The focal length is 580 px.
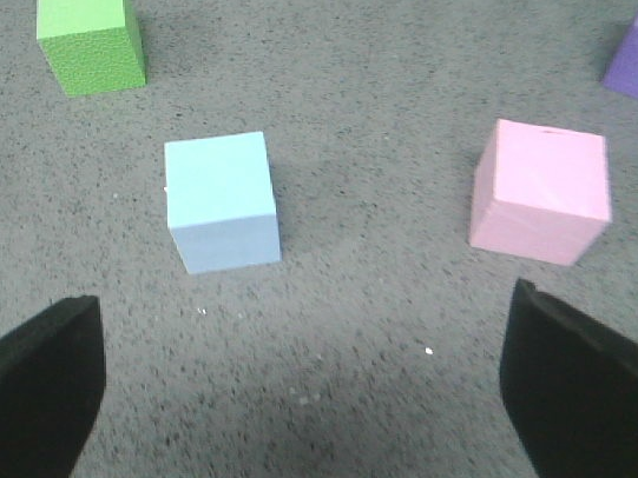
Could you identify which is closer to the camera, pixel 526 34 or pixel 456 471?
pixel 456 471

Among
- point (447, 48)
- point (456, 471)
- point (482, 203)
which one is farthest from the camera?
point (447, 48)

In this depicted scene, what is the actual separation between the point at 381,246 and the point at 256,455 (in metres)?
0.15

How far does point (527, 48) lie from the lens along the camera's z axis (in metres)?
0.46

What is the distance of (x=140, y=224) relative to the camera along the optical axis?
38.4 cm

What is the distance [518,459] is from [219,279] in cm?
19.6

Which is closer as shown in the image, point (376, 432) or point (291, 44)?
point (376, 432)

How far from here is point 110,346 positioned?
34.5 cm

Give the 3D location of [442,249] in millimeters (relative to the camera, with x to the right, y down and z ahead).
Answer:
(80, 6, 378)

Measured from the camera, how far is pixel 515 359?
0.10 m

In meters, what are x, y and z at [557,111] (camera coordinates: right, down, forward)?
(0.177, -0.096, 0.433)

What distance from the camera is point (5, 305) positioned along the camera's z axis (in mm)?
356

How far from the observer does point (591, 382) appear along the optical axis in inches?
3.19

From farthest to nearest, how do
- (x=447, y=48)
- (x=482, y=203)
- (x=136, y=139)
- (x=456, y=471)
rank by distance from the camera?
(x=447, y=48) → (x=136, y=139) → (x=482, y=203) → (x=456, y=471)

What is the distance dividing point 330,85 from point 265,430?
0.843ft

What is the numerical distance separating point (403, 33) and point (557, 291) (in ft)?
0.79

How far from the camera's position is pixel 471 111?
1.419 ft

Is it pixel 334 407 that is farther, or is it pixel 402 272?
pixel 402 272

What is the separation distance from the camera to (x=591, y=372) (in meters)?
0.08

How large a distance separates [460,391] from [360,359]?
0.190 feet

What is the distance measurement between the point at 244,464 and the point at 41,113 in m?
0.29

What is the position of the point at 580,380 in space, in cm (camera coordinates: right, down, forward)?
(3.6, 1.9, 8.3)

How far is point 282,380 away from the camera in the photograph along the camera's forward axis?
338mm
